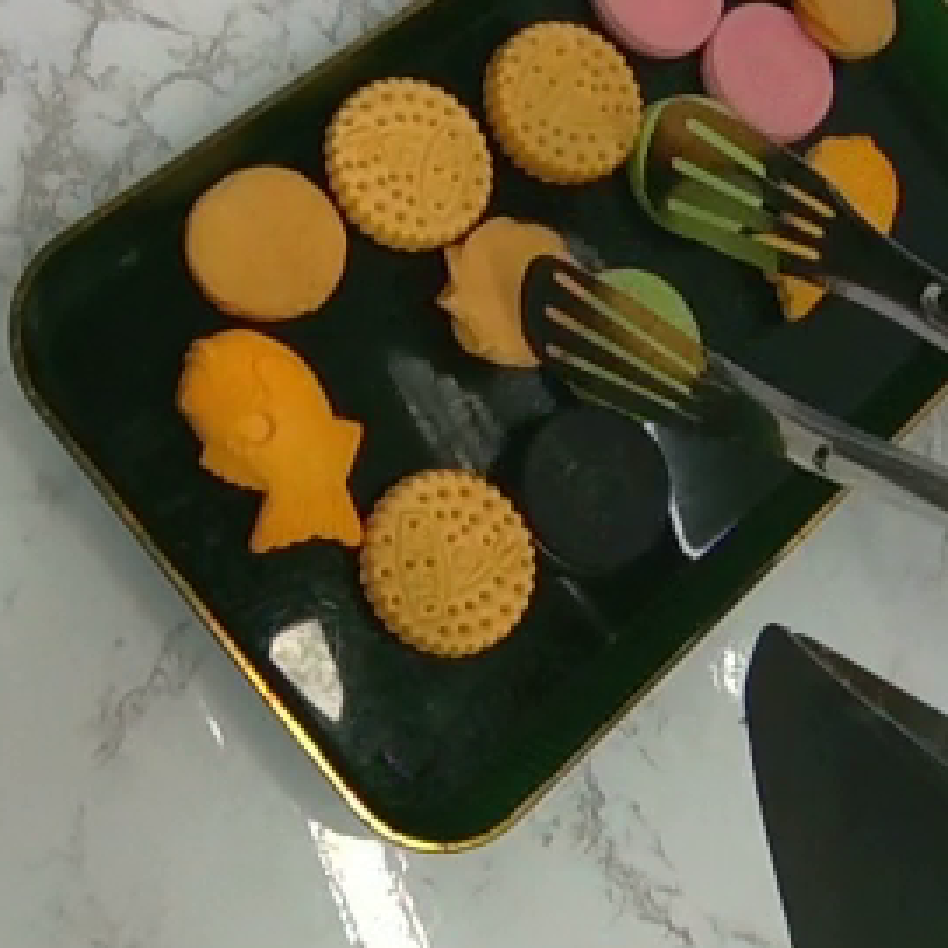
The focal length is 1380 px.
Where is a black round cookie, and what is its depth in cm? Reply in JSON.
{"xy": [592, 477], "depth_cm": 37.2}
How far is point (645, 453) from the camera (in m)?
0.38
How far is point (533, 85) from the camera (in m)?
0.39
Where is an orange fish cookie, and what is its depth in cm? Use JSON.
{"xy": [257, 407], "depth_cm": 33.9}
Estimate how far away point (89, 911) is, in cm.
32.7
